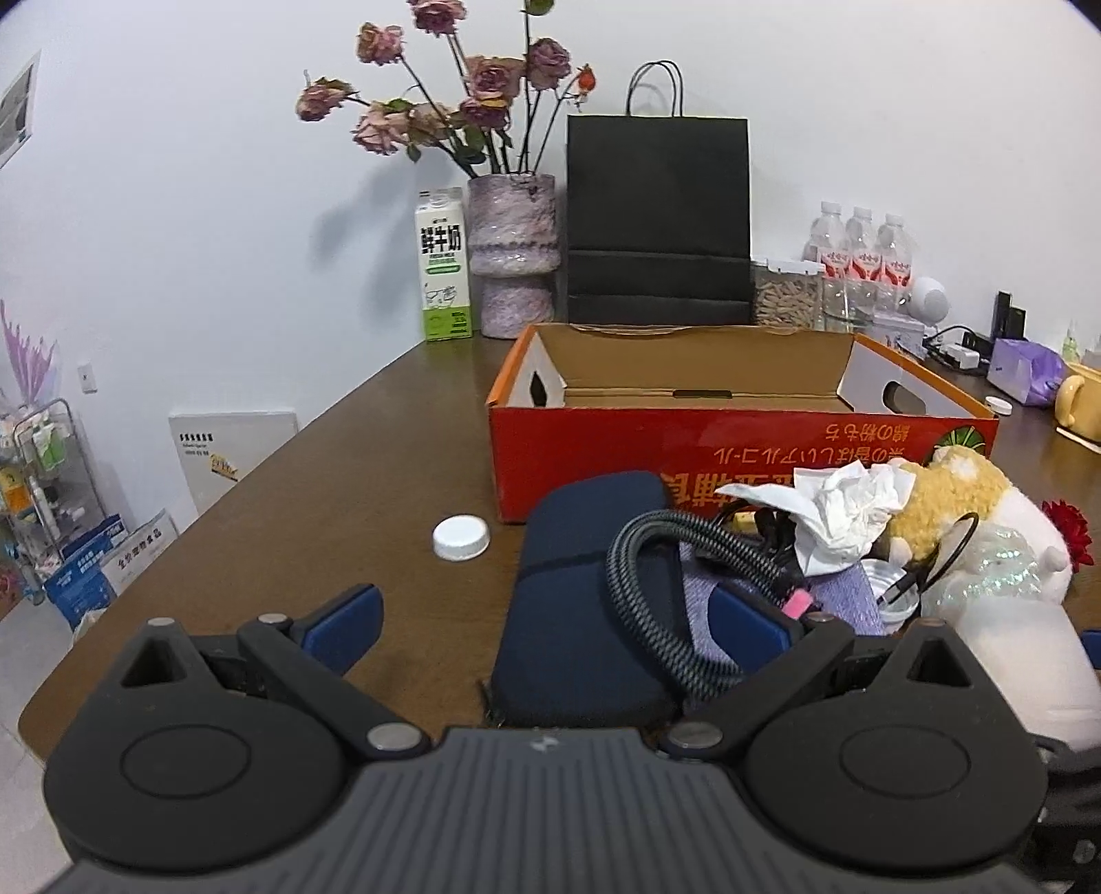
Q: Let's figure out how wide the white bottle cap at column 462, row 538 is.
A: 3.2 cm
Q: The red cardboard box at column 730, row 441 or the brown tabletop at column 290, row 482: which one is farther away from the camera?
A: the brown tabletop
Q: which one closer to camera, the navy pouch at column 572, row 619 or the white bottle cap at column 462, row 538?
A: the navy pouch
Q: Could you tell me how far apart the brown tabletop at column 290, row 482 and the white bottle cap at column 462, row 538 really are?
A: 17.6 cm
